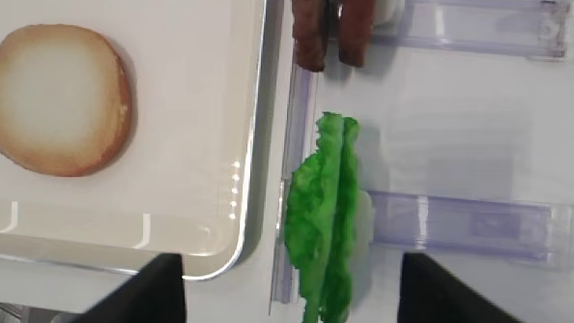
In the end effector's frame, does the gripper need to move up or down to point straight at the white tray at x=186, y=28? up
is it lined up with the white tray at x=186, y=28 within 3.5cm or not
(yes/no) no
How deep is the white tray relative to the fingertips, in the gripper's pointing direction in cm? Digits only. 22.1
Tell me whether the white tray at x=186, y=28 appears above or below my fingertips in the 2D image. above
